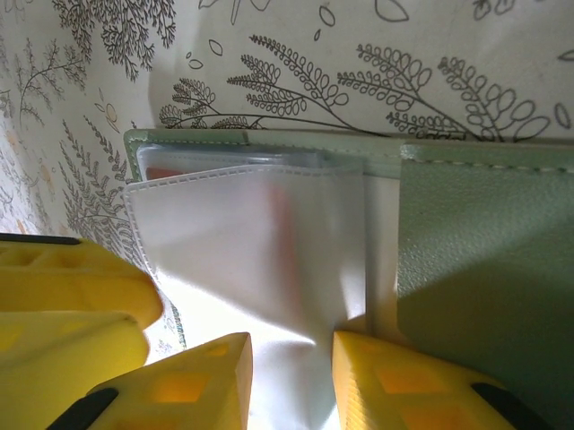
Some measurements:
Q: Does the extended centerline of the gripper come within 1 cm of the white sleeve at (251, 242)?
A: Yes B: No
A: B
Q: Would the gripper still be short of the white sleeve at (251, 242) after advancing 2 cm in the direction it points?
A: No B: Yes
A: A
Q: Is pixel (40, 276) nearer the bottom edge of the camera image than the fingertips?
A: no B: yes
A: A
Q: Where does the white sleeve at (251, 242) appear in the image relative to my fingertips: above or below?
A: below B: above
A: B
